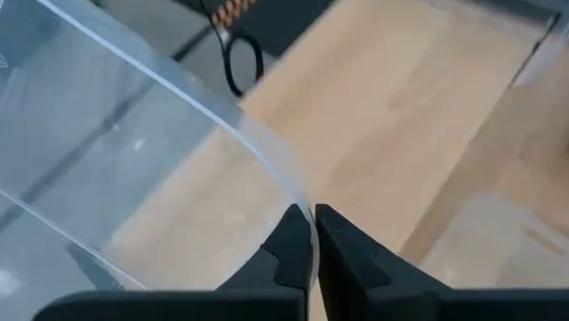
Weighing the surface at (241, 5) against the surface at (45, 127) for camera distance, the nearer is the surface at (45, 127).
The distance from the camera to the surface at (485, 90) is 310mm.
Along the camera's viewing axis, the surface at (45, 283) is 156mm out.
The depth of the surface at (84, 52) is 145mm.
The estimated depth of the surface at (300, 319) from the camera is 36mm.
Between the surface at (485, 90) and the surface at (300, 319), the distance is 340mm.
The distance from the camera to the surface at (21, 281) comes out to 154mm.
